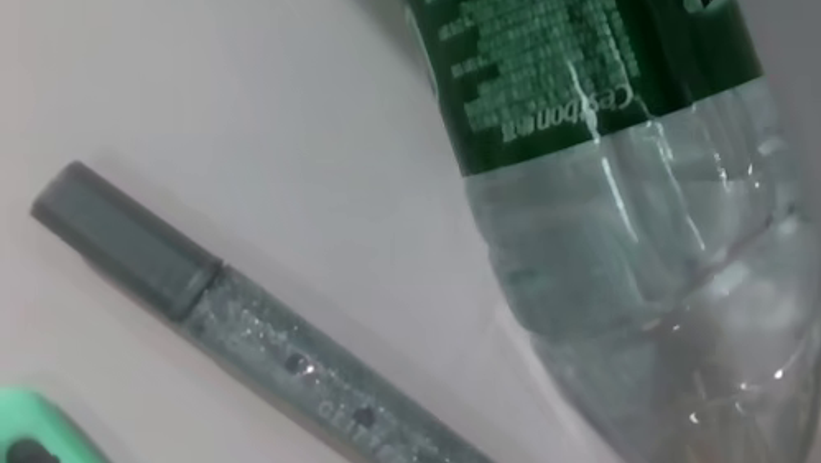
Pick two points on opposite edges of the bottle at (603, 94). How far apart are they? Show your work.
Real size ~ 5.5 cm
Edges: (454, 146), (750, 45)
Size in pixels = sqrt((750 - 454)**2 + (146 - 45)**2) = 313 px
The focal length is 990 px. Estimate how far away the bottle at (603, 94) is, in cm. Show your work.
Depth = focal length * real size / size in pixels = 990 * 5.5 / 313 = 17.4 cm
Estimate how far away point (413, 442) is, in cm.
18.6
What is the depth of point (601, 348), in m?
0.169
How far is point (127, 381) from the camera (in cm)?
18.4
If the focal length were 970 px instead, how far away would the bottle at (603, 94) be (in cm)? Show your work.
Depth = focal length * real size / size in pixels = 970 * 5.5 / 313 = 17.0 cm
